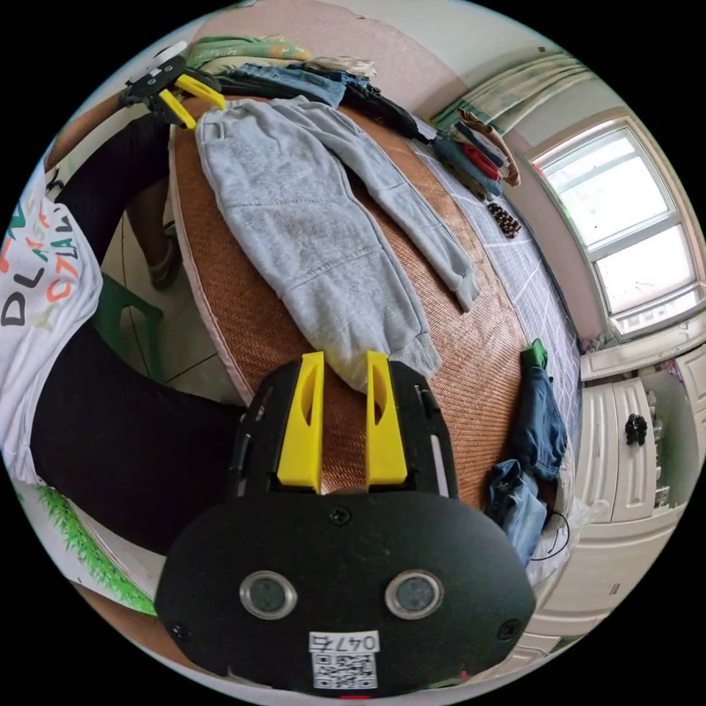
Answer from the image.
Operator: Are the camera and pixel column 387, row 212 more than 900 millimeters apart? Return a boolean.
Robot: False
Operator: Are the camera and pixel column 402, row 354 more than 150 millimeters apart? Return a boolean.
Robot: True
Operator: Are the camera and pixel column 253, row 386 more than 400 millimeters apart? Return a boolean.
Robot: False
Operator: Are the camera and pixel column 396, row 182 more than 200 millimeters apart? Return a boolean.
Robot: True
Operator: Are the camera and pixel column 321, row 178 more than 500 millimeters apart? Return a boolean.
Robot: False
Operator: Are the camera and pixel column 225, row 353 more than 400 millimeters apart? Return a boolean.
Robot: False
